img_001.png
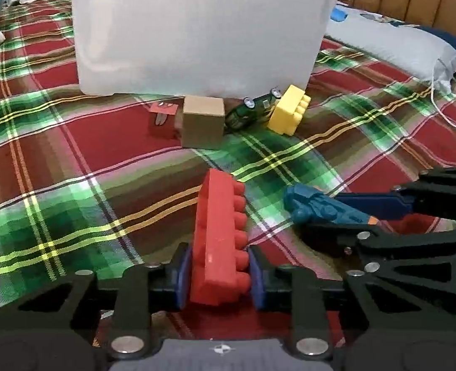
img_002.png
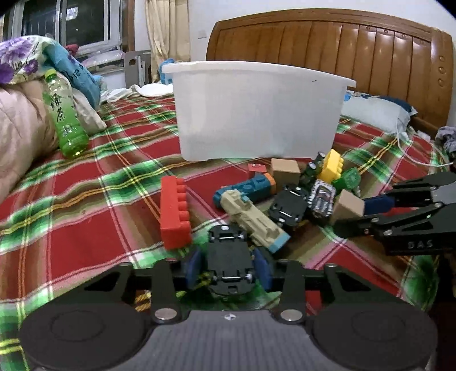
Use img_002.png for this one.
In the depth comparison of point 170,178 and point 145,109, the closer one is point 170,178.
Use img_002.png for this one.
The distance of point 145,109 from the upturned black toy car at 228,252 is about 0.64m.
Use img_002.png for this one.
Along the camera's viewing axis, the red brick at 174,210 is 0.16m out.
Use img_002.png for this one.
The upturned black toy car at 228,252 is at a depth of 0.14m.
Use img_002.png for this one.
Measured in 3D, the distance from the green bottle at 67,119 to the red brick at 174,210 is 0.35m.
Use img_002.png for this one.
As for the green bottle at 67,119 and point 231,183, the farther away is the green bottle at 67,119.
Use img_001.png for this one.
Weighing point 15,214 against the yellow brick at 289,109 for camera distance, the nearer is point 15,214.
